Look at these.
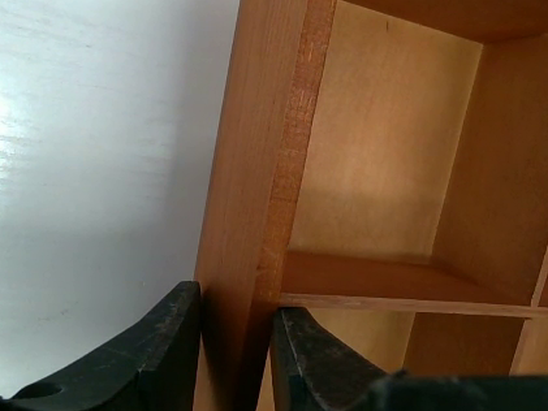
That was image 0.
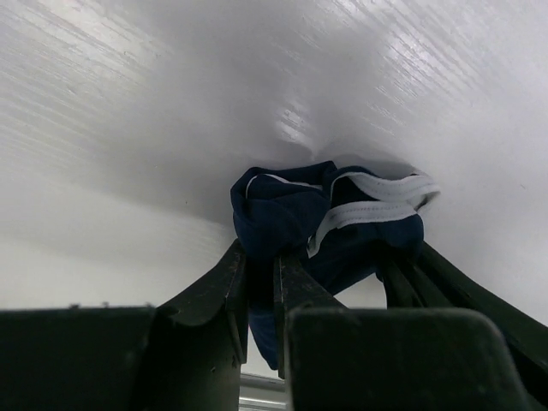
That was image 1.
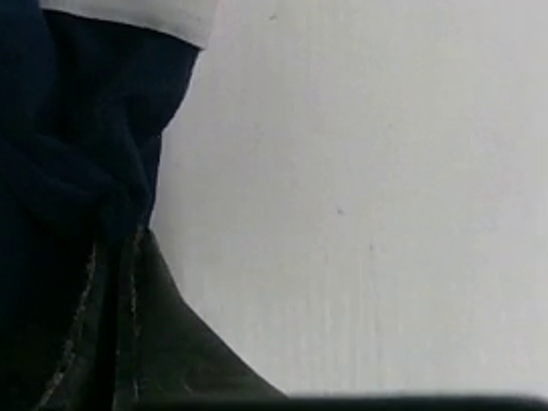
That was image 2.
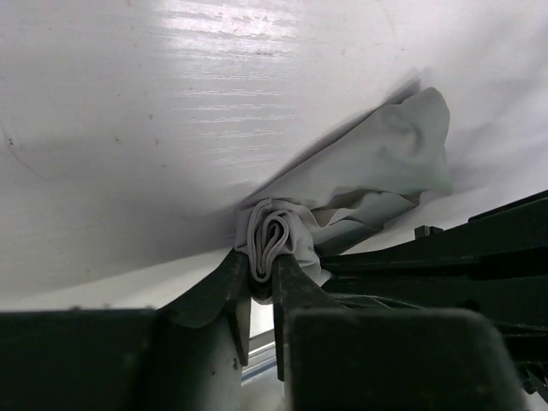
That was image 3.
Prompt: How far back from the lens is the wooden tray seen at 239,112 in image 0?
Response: 13.0 cm

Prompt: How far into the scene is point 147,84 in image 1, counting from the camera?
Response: 11.3 cm

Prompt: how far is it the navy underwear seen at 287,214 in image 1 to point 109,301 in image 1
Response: 11.8 cm

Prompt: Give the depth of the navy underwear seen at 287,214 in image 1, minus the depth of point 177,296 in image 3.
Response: 4.4 cm

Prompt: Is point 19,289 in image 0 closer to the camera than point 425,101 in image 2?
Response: Yes

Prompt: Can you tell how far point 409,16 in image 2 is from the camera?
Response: 18.3 cm

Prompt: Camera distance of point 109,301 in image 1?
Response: 18.0 cm

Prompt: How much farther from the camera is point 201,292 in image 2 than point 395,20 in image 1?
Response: 7.0 cm

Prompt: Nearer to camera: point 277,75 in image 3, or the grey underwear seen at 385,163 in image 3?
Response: Point 277,75 in image 3

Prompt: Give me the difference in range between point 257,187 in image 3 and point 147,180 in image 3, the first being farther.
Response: 2.8 cm

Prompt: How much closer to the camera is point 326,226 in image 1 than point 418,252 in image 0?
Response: 3.6 cm

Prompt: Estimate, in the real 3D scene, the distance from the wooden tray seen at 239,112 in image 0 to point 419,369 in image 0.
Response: 11.3 cm

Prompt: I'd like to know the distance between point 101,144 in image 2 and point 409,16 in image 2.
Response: 7.7 cm

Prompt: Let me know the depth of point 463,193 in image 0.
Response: 17.4 cm

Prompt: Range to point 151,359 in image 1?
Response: 3.5 cm

